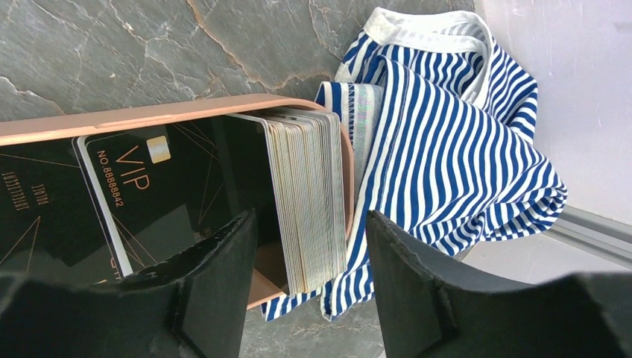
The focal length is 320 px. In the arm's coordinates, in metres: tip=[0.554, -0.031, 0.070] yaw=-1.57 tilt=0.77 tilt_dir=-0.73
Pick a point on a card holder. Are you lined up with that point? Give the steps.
Card holder: at (33, 133)
Going straight down, the gripper lands at: (311, 216)
Gap right in the picture ≈ -0.092 m
Gap up in the picture ≈ 0.046 m
Picture right, in the arm's axes = (cos(yaw), sin(yaw)) = (cos(-1.57), sin(-1.57)) = (0.001, -1.000)
Picture up, in the arm's axes = (-sin(yaw), cos(yaw)) = (1.000, 0.001)
Move = gap right × picture right + gap up × picture up = -0.092 × (0.001, -1.000) + 0.046 × (1.000, 0.001) = (0.046, 0.092) m
Goal = tip + move = (0.554, -0.031) + (0.046, 0.092) = (0.600, 0.061) m
Distance to move = √(0.046² + 0.092²) = 0.103 m
Lined up (within 0.02 m)? 0.103 ≥ 0.02, so no
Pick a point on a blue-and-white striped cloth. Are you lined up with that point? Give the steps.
Blue-and-white striped cloth: at (431, 96)
Going straight down, the gripper lands at: (311, 216)
Gap right in the picture ≈ 0.097 m
Gap up in the picture ≈ 0.049 m
Picture right, in the arm's axes = (cos(yaw), sin(yaw)) = (cos(-1.57), sin(-1.57)) = (0.001, -1.000)
Picture up, in the arm's axes = (-sin(yaw), cos(yaw)) = (1.000, 0.001)
Move = gap right × picture right + gap up × picture up = 0.097 × (0.001, -1.000) + 0.049 × (1.000, 0.001) = (0.049, -0.097) m
Goal = tip + move = (0.554, -0.031) + (0.049, -0.097) = (0.603, -0.128) m
Distance to move = √(0.049² + (-0.097)²) = 0.109 m
Lined up (within 0.02 m)? 0.109 ≥ 0.02, so no
